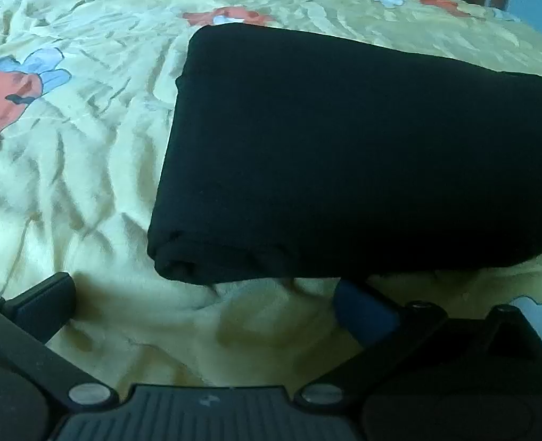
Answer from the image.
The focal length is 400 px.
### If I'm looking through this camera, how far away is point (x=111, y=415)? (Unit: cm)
From where the picture was taken, point (x=111, y=415) is about 5.6 centimetres away.

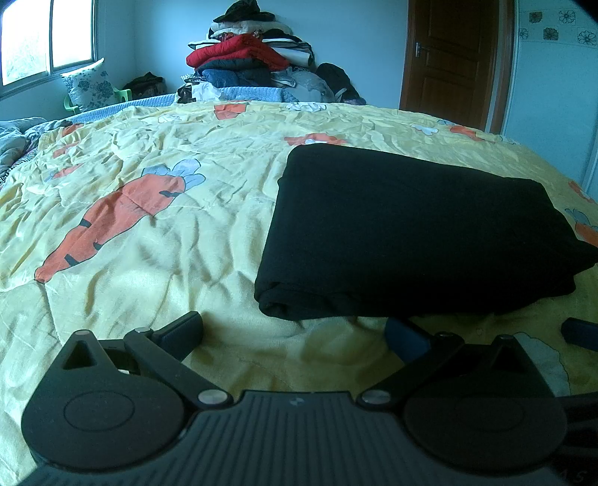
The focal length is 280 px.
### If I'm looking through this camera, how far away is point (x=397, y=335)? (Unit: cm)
From where the picture was taken, point (x=397, y=335) is about 12.6 centimetres away.

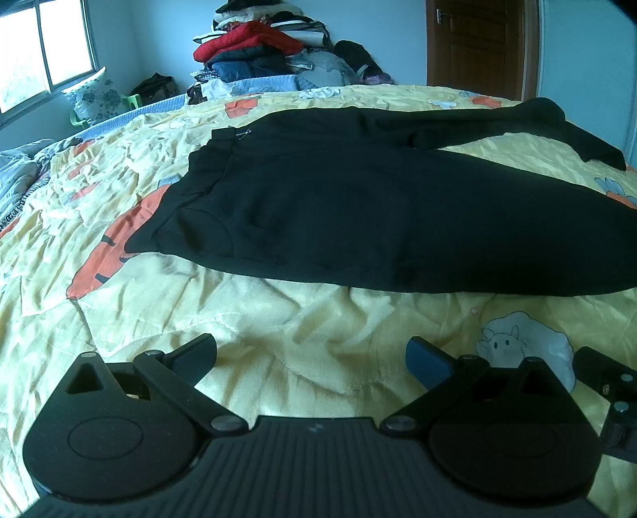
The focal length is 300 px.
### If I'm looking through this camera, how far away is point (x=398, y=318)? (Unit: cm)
From where the picture was taken, point (x=398, y=318) is about 17.3 centimetres away.

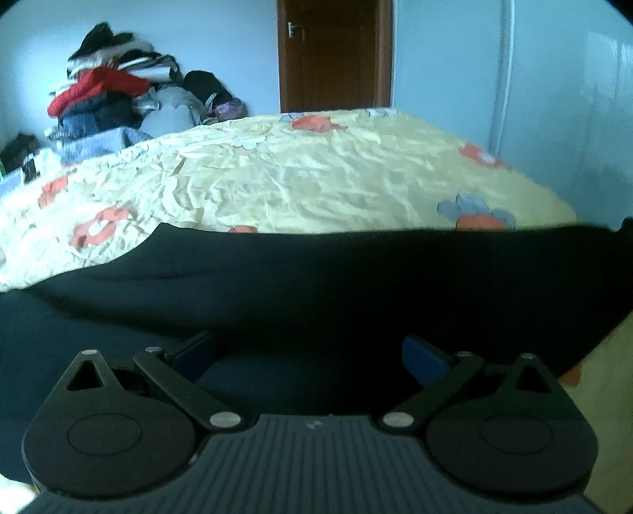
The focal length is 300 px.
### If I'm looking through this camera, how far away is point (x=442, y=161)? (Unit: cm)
From where the picture was taken, point (x=442, y=161) is about 38.1 centimetres away.

